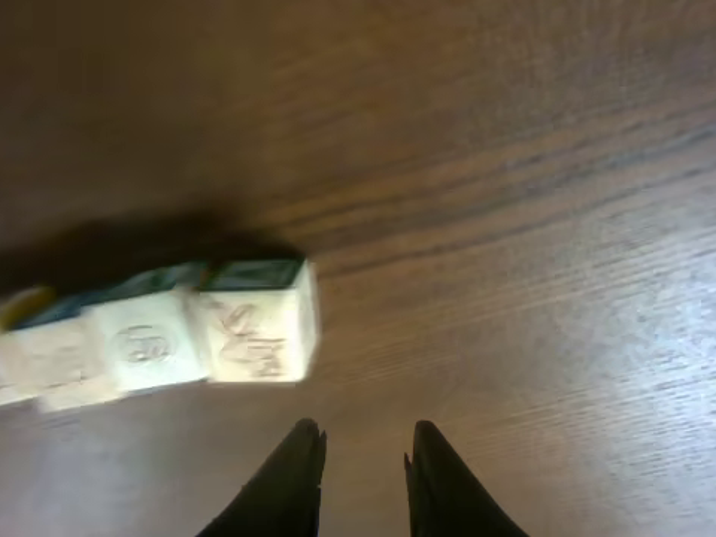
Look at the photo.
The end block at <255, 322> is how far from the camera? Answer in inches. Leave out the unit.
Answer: 5.6
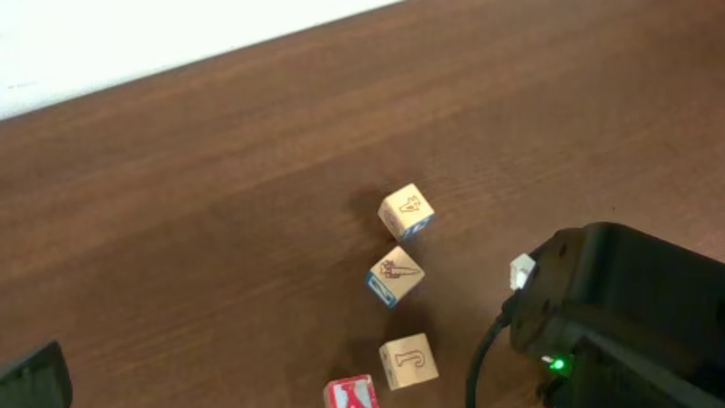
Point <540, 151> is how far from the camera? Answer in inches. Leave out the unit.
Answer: 19.5
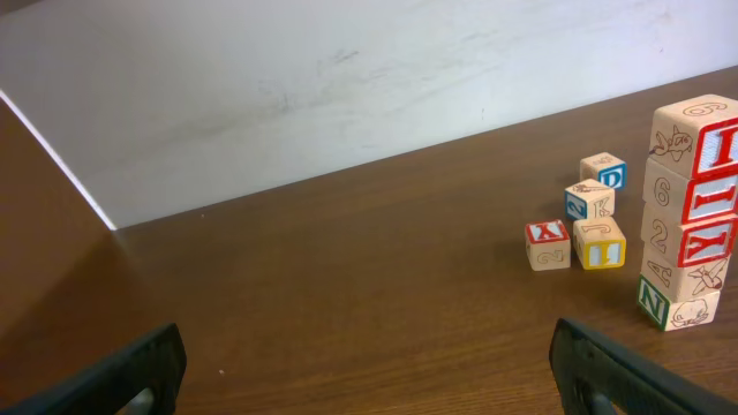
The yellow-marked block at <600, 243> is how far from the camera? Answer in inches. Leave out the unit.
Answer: 11.7
